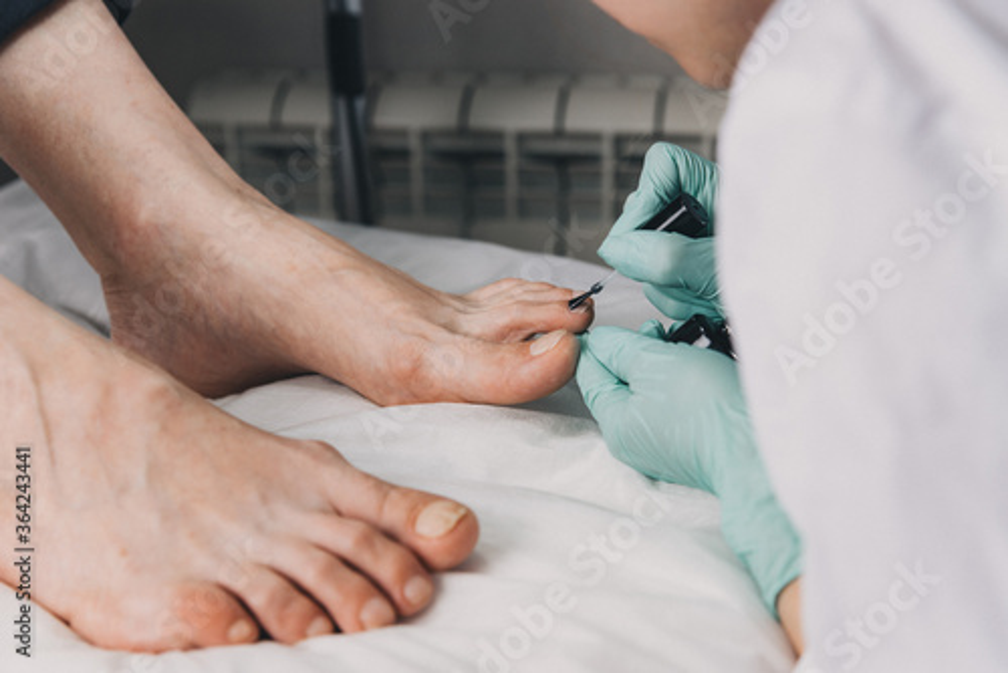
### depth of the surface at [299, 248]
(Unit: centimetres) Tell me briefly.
Maybe 96 cm.

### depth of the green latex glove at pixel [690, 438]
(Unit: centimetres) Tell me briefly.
Maybe 77 cm.

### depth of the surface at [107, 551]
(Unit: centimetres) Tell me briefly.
Maybe 73 cm.

